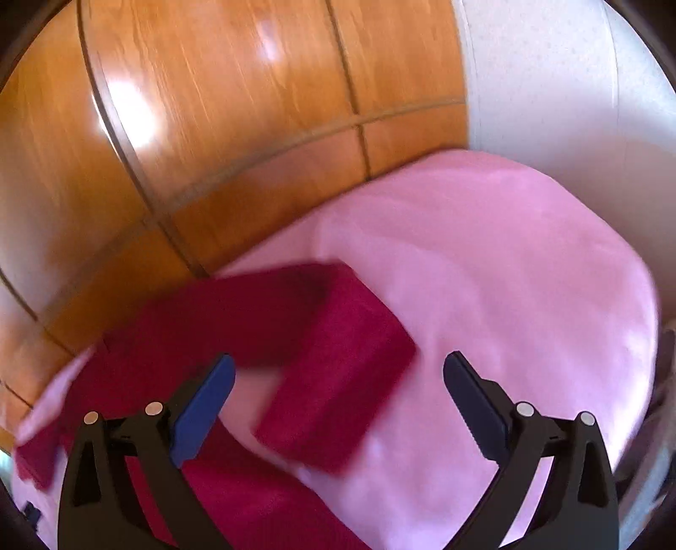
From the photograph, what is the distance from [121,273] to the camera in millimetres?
387

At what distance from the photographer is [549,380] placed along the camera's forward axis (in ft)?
0.618

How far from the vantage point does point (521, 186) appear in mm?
354

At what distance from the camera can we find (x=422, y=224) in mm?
347

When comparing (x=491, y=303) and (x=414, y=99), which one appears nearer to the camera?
(x=491, y=303)

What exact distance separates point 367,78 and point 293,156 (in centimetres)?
19.9

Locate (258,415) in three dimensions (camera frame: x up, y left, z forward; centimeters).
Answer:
(-13.6, 8.2, 23.9)

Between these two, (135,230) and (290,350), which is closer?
(290,350)

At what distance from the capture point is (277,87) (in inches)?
12.17

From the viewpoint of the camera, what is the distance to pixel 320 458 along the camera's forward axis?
7.85 inches

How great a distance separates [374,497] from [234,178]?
18.95 inches

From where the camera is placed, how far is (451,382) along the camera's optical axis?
0.322 ft

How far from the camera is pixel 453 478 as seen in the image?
0.164 metres

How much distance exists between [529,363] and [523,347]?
19 mm

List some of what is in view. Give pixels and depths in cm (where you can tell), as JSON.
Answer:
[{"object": "garment", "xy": [338, 351]}, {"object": "glossy wooden panelled wall", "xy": [211, 127], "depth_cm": 31.3}, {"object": "white wall", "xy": [549, 76]}]

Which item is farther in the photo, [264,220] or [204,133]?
[264,220]

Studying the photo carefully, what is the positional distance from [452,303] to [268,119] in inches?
14.91

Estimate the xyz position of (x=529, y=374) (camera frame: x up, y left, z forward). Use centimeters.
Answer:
(-9.1, -19.8, 20.0)
